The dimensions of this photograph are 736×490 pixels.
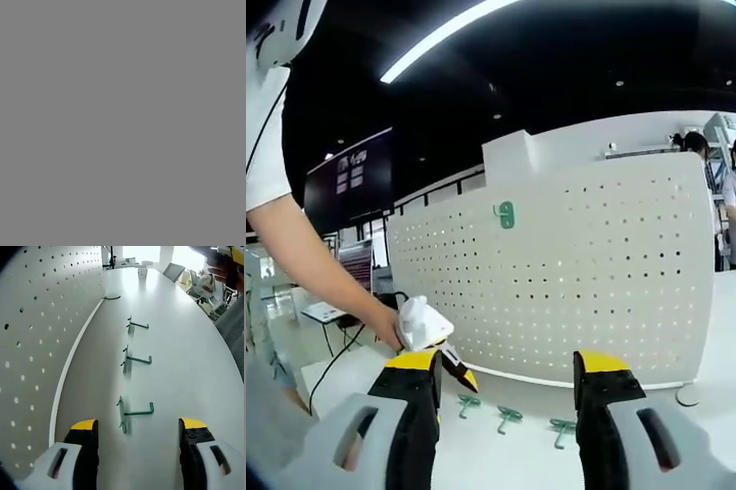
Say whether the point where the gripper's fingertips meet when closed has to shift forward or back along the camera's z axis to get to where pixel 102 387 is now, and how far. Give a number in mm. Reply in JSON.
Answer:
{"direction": "forward", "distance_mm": 26}

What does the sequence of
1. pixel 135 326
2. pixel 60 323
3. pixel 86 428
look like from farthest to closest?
pixel 135 326, pixel 60 323, pixel 86 428

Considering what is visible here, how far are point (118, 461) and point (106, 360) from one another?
0.489 ft

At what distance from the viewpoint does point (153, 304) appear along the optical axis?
0.272 metres

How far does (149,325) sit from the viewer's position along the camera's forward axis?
213 mm

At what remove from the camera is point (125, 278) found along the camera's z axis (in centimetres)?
52.8

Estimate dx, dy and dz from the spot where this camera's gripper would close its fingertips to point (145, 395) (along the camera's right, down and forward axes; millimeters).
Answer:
(16, -17, 14)

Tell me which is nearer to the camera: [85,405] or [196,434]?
[196,434]

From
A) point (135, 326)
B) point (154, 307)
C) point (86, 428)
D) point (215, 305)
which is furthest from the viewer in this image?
point (215, 305)

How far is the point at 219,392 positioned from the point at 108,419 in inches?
6.97

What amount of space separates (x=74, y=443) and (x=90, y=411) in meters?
0.069

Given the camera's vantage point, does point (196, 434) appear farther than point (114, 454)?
No

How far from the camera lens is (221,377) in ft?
0.430

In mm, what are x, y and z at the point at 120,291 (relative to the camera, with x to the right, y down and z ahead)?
(-17, -304, 354)

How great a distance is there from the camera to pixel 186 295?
0.339 m

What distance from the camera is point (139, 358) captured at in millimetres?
165

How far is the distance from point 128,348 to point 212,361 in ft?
0.536

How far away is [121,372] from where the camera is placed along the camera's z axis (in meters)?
0.158

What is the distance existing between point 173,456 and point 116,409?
9.8 cm

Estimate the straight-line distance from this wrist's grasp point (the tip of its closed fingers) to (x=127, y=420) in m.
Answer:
0.015

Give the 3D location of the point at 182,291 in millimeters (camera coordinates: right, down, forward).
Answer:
(287, -400, 378)

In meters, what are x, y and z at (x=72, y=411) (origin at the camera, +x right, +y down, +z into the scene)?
(-0.071, 0.060, 0.132)

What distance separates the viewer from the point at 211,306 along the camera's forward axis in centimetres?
89.3

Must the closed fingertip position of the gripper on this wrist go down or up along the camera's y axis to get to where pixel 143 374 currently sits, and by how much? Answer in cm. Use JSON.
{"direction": "up", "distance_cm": 4.3}

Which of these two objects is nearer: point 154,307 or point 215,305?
point 154,307

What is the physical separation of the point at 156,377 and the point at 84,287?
24.1 cm

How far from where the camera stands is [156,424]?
114 mm
